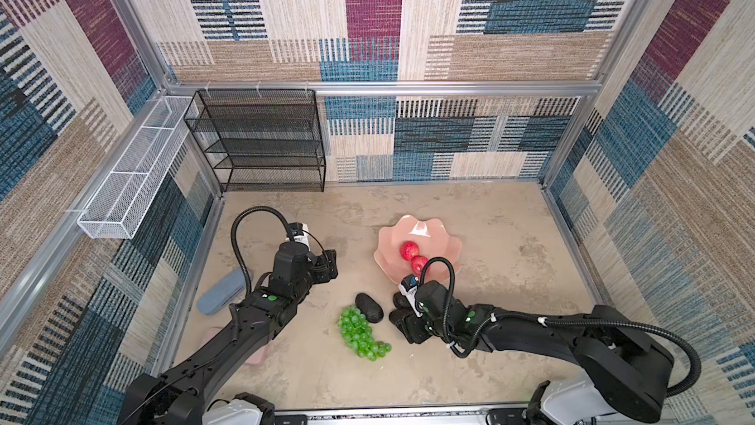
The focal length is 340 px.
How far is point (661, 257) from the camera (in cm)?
79.0
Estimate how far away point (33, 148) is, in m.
0.585
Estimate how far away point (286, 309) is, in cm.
61.6
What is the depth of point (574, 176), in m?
1.116
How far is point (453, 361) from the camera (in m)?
0.848
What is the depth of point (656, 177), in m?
0.794
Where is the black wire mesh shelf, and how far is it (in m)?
(257, 140), 1.123 m
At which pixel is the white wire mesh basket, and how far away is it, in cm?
(115, 208), 71.8 cm
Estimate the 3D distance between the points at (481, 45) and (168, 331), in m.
1.150
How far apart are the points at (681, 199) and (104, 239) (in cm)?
123.5
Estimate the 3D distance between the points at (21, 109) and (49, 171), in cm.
10.8
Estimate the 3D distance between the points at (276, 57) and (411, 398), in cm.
91.8
